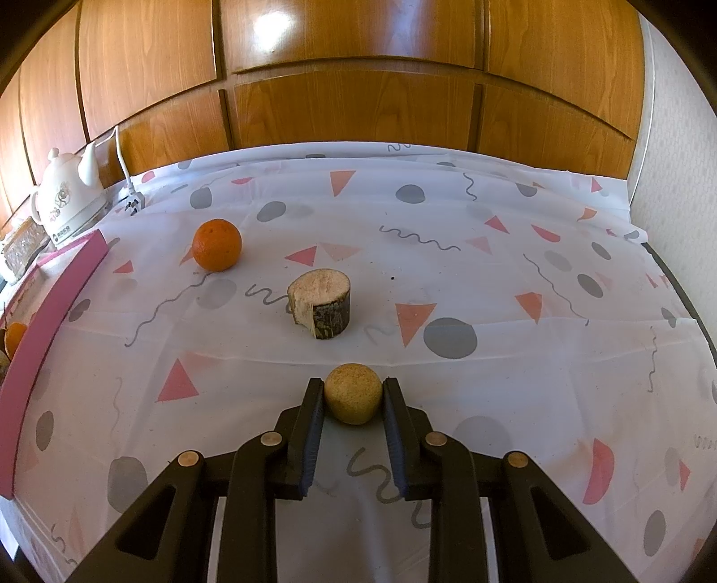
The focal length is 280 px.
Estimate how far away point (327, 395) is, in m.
0.108
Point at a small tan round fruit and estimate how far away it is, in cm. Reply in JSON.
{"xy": [352, 387], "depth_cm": 10.5}
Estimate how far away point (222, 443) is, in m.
0.101
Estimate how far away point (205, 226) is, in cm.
17.3
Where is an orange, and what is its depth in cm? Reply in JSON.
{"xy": [218, 239], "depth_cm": 17.2}
